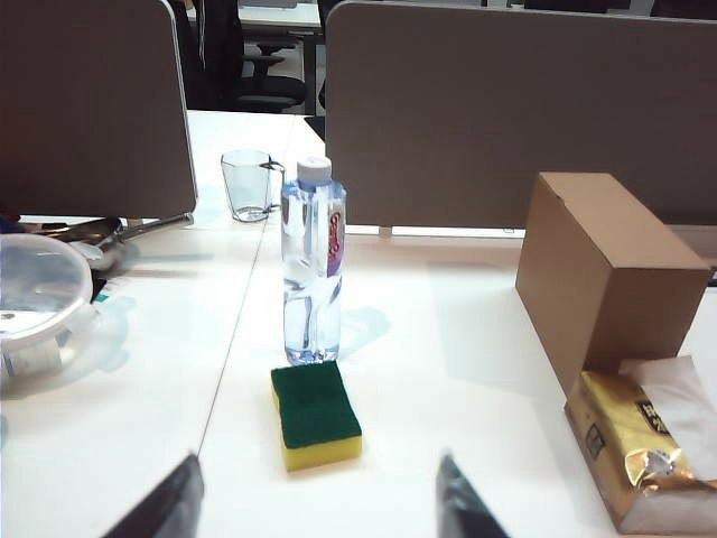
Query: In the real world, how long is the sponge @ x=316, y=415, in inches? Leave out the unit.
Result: 4.0
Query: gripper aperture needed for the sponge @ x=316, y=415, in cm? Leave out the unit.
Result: 6.6
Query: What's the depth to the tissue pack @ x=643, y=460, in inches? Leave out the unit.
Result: 16.1
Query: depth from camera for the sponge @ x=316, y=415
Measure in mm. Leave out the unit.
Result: 473
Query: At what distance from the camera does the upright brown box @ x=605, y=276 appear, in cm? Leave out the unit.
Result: 46.0
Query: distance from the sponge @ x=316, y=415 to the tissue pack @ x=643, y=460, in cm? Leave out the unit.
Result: 27.7
